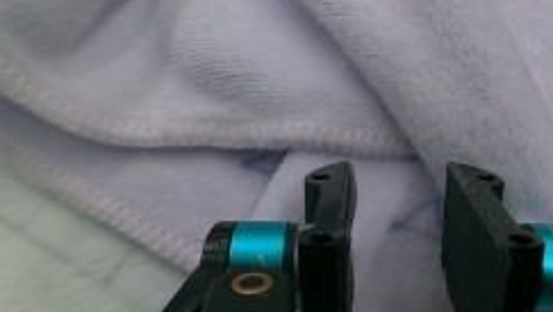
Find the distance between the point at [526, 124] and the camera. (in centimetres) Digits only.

9.9

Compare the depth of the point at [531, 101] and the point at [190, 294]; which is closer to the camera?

point at [190, 294]

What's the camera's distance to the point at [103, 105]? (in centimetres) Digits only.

10.8

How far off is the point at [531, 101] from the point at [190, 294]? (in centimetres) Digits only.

8.2

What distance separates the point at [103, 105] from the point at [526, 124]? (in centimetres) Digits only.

8.8

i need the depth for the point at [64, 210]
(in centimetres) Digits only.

12.2

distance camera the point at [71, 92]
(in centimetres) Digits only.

10.7

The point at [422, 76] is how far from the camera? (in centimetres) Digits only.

10.5

